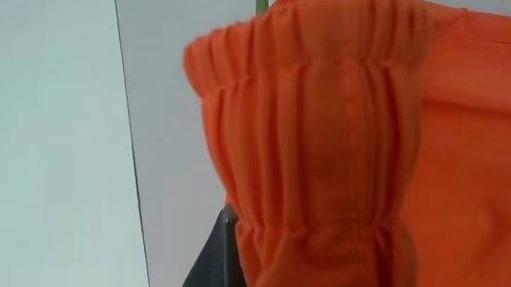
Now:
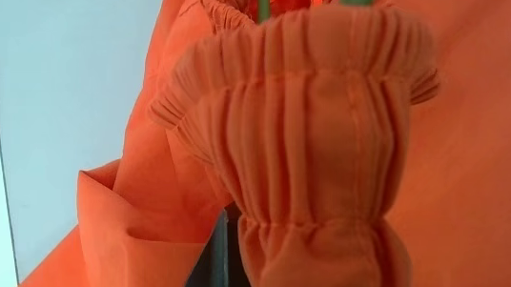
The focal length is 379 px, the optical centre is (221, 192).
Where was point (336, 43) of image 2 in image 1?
moved
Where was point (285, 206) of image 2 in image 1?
moved
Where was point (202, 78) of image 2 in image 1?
moved
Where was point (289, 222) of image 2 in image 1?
moved
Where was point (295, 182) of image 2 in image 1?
moved
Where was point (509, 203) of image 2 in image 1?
out of view
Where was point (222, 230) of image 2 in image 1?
on the gripper
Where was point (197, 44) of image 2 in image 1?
moved
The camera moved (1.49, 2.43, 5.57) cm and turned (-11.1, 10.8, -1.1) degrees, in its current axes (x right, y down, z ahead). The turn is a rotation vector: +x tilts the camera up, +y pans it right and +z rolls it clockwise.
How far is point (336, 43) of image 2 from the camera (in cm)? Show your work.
In image 1: it moved, so can't triangulate
Depth ~ 6.2 cm
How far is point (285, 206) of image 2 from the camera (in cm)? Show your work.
In image 1: it moved, so can't triangulate
Depth ~ 6.5 cm
